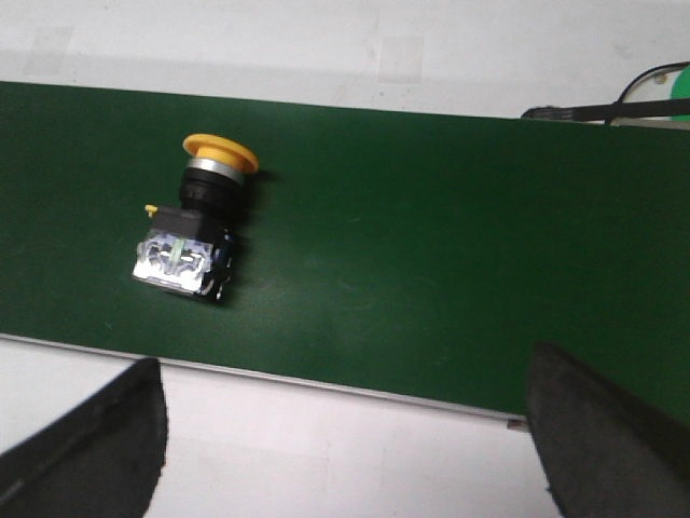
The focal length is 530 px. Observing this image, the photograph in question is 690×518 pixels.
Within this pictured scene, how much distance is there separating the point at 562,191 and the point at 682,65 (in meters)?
0.173

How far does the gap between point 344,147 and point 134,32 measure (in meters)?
0.242

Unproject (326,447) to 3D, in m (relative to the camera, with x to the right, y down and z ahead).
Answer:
(-0.009, 0.115, 0.305)

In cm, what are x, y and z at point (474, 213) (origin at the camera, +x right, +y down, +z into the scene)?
(6.7, -1.7, 26.8)

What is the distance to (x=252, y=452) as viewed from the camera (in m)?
0.308

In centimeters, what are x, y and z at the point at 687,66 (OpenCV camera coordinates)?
(23.0, -12.0, 35.6)

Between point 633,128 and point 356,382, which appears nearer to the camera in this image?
point 356,382

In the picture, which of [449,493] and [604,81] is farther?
[604,81]

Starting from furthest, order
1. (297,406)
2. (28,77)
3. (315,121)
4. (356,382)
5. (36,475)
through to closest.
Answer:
(28,77) > (297,406) > (315,121) > (356,382) > (36,475)

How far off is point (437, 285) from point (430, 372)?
4.2 cm

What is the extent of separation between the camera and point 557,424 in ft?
0.331

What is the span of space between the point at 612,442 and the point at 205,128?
0.266 meters

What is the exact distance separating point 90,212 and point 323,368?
0.505 ft

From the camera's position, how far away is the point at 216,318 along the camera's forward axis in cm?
26.4

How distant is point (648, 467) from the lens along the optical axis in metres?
0.073

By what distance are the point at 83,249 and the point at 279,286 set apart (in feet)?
0.355

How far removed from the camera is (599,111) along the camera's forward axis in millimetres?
295

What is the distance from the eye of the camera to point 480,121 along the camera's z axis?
0.931 feet

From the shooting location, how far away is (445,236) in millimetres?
265

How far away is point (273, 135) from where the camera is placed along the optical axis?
294 millimetres

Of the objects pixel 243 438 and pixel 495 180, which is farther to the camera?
pixel 243 438

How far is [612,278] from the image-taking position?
0.820ft

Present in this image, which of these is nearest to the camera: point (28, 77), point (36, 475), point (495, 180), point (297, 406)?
point (36, 475)
